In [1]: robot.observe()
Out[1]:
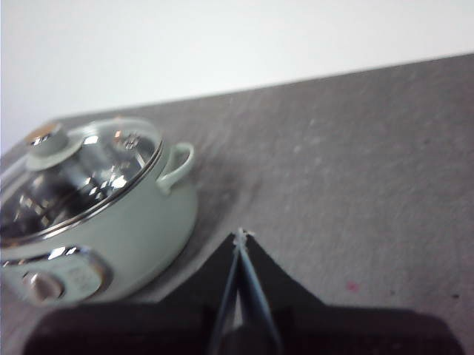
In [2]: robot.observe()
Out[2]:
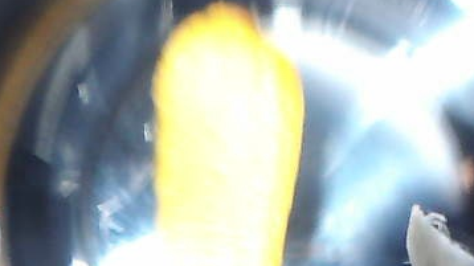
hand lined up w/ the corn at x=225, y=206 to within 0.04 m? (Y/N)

Y

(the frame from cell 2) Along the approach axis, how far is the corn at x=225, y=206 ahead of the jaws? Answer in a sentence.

In the gripper's forward direction, the gap from the tips to the corn at x=225, y=206 measures 0.03 m.

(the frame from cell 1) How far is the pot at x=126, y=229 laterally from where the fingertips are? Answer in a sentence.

With respect to the gripper tips, the lateral displacement of the pot at x=126, y=229 is 0.12 m left.

